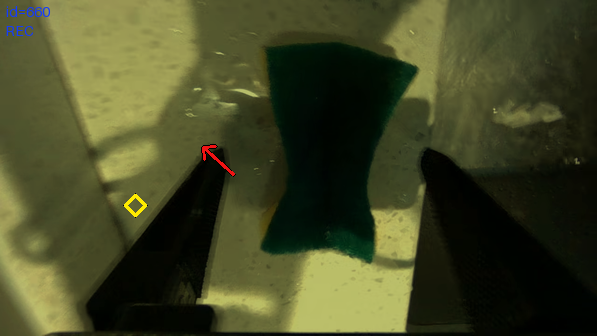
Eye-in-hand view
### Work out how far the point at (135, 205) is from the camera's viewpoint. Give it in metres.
0.154 m

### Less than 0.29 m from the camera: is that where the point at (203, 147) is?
Yes

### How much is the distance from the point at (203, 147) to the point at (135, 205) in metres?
0.049 m

